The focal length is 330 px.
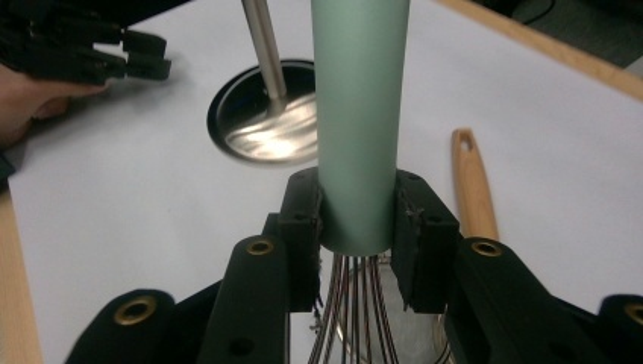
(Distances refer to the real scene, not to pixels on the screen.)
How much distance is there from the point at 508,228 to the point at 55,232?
14.06 inches

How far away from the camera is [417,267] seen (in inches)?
2.99

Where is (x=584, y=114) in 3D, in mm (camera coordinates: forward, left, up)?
(288, -232, 59)

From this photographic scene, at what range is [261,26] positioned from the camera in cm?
25.2

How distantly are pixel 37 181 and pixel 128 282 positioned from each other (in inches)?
6.14

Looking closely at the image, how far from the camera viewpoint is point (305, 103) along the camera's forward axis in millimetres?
319

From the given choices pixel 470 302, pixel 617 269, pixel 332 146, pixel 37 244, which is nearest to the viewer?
pixel 470 302

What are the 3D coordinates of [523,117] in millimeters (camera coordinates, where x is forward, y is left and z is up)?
(293, -181, 57)

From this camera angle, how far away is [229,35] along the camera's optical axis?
0.41 metres

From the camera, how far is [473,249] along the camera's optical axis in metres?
0.07

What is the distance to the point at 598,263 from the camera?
0.717ft

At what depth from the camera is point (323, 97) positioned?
0.274 feet

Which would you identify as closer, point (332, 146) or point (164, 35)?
point (332, 146)

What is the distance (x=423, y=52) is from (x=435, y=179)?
0.17 metres

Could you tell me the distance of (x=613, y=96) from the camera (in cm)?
29.6

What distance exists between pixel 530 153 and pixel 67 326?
0.37 meters

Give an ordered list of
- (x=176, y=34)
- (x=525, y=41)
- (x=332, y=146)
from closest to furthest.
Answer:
(x=332, y=146) < (x=525, y=41) < (x=176, y=34)

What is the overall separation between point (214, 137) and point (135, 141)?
81 mm

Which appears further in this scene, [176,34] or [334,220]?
[176,34]

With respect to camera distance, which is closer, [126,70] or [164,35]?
[126,70]

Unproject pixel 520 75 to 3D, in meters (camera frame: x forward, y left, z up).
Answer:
(0.322, -0.197, 0.105)

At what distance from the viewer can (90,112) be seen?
1.145ft

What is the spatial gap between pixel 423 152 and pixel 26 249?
13.20 inches
